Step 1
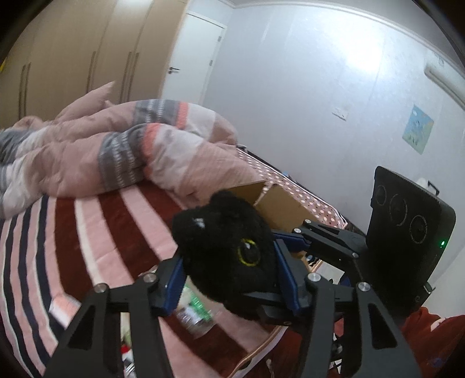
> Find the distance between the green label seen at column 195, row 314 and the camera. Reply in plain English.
Roughly 254 mm from the viewpoint.
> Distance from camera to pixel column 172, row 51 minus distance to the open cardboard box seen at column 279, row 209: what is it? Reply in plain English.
Around 1122 mm deeper.
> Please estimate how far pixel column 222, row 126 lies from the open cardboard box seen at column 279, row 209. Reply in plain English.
That's roughly 568 mm.
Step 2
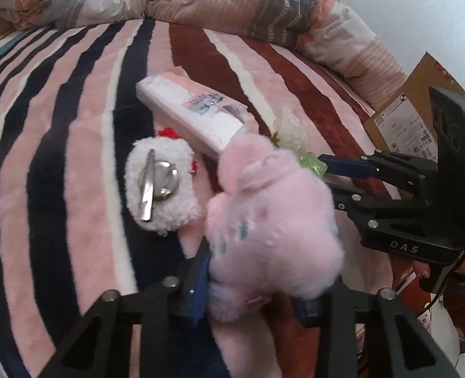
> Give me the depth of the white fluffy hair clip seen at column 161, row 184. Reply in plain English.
110 mm.
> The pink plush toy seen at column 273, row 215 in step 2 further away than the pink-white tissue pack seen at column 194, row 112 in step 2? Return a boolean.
false
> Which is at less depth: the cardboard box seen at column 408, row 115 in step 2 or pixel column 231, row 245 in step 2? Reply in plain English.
The nearer one is pixel column 231, row 245 in step 2.
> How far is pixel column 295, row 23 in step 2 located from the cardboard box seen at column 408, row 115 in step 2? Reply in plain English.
They're about 356 mm apart.
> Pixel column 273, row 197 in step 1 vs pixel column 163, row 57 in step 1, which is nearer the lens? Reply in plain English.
Pixel column 273, row 197 in step 1 is the nearer one.
